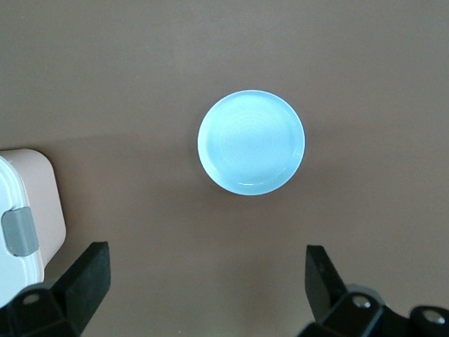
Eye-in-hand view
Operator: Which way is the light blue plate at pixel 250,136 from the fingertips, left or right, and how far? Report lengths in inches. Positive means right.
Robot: 1.8
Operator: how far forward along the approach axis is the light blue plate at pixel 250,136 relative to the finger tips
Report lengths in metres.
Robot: 0.425
